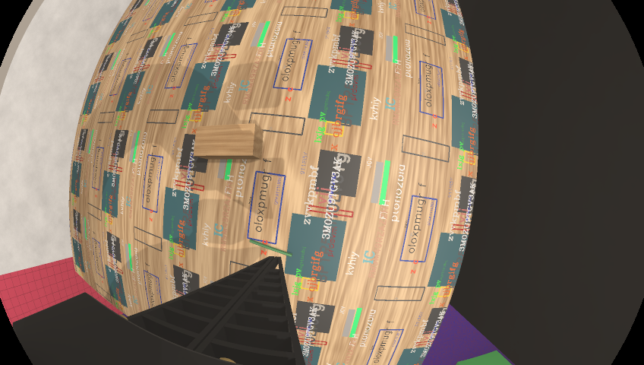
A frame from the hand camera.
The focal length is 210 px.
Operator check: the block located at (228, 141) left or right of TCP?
Left.

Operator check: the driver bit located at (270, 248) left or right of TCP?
Left.

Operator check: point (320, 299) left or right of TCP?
Right.

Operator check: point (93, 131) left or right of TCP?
Left.

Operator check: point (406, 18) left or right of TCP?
Right.

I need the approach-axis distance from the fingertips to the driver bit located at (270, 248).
5.5 centimetres.

